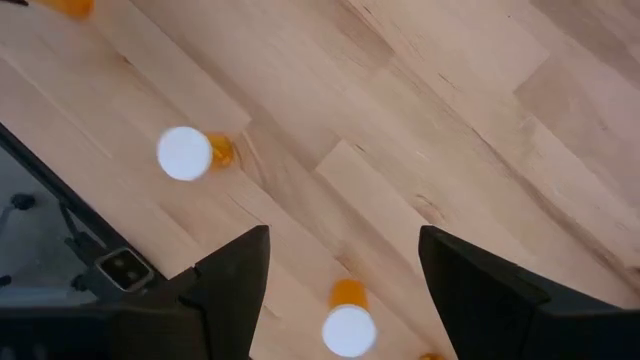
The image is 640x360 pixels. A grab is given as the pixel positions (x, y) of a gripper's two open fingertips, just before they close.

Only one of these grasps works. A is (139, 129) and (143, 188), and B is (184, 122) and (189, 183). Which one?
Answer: B

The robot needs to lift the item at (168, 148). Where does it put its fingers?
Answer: [[196, 117], [203, 187]]

